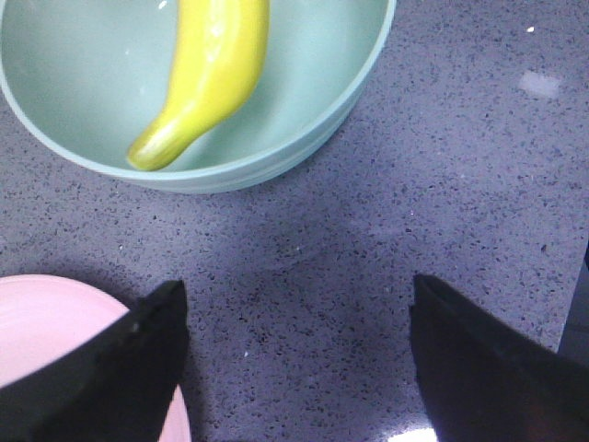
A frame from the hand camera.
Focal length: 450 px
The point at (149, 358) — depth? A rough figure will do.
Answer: About 90 mm
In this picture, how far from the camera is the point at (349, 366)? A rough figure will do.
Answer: About 241 mm
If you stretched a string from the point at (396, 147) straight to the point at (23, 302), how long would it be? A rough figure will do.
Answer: About 234 mm
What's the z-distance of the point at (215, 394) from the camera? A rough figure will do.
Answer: About 242 mm
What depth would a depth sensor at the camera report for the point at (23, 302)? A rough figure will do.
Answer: About 257 mm
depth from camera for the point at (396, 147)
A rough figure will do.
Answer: About 281 mm
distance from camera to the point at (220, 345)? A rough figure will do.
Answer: About 250 mm
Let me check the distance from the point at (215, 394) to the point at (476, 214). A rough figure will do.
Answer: About 176 mm
